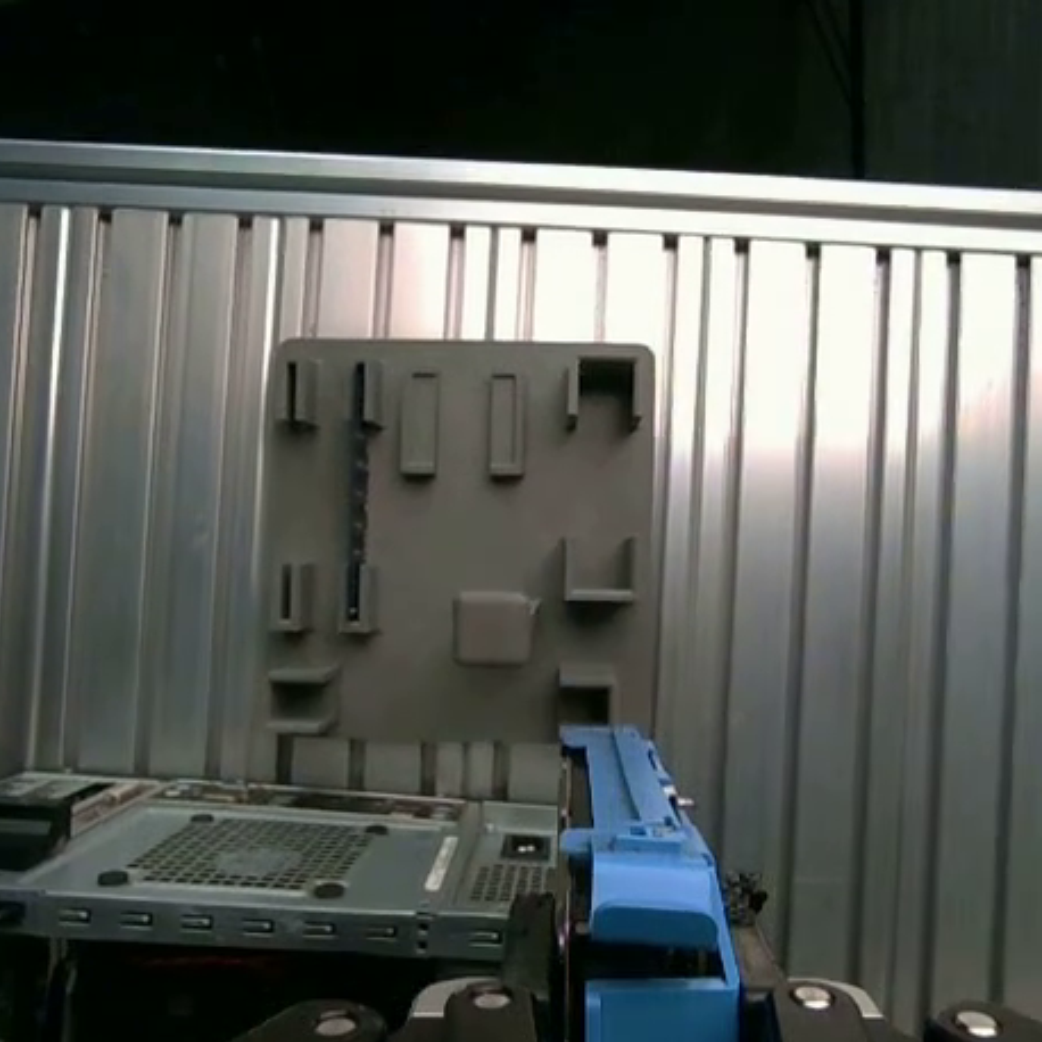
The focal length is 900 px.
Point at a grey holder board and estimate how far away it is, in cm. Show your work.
Location: (456, 488)
Opposite edges: (459, 344), (459, 740)
Size in pixels = 740 - 344 = 396 px
Physical size ≈ 21.3 cm
Depth = focal length · physical size / size in pixels = 900 · 21.3 / 396 = 48.4 cm
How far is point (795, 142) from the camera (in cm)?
127.0
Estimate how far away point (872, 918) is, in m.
0.491
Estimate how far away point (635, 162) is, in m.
1.276
